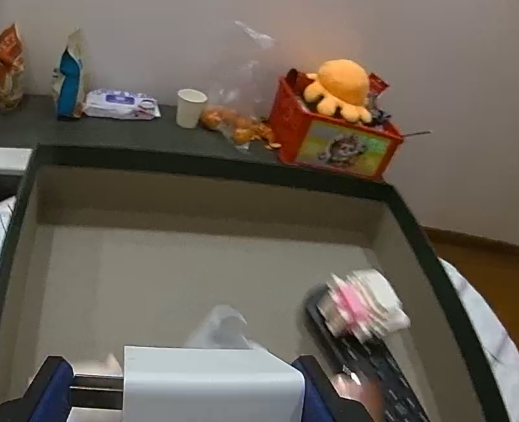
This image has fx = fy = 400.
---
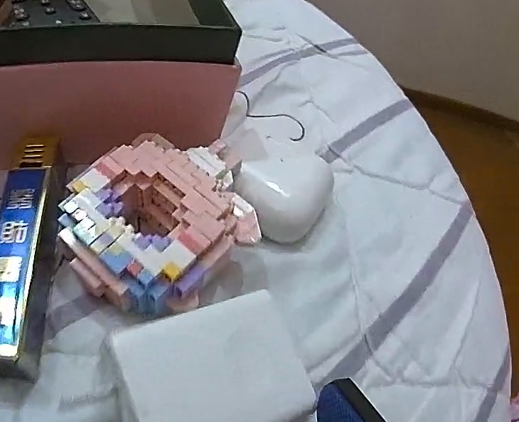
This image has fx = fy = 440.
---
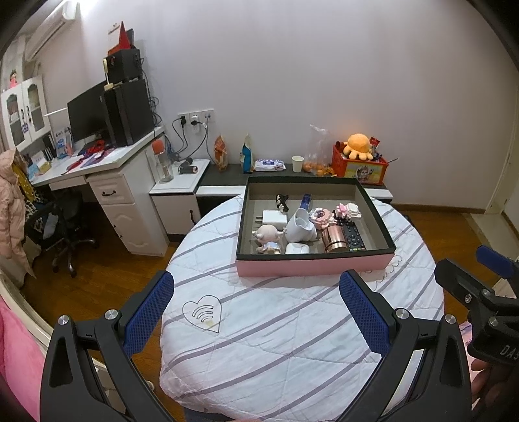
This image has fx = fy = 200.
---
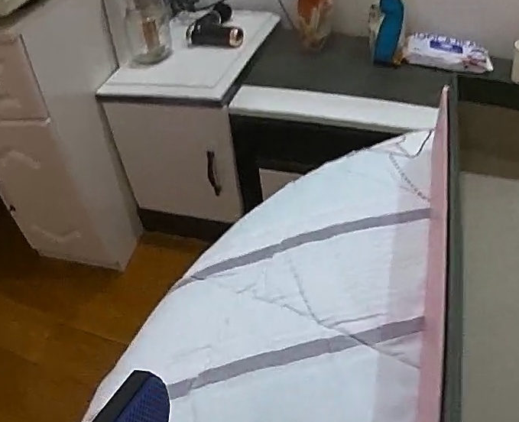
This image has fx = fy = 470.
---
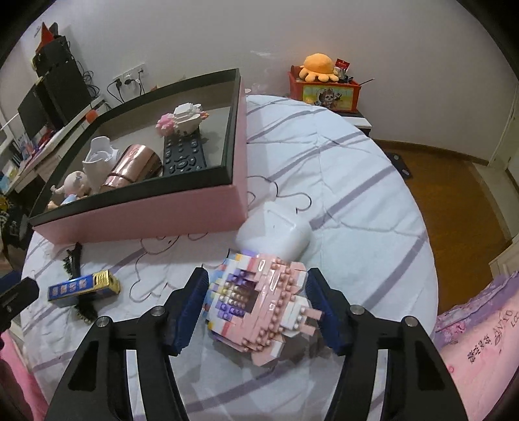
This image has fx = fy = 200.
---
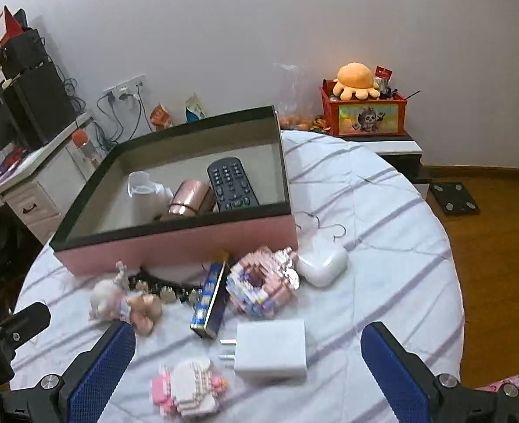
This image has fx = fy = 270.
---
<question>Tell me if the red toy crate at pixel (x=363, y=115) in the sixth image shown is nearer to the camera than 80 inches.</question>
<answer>Yep</answer>
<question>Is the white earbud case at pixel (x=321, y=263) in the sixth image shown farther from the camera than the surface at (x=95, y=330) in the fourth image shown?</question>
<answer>Nope</answer>
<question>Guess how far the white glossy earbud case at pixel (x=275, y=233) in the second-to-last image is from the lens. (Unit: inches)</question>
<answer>4.8 inches</answer>
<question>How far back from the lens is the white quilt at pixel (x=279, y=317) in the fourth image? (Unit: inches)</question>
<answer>8.2 inches</answer>
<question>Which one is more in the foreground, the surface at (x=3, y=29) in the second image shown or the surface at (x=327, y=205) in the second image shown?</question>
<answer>The surface at (x=3, y=29) in the second image shown</answer>
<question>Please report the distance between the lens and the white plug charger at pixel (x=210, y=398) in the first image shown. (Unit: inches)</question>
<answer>3.8 inches</answer>
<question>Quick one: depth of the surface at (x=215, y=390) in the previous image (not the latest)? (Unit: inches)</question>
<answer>3.3 inches</answer>
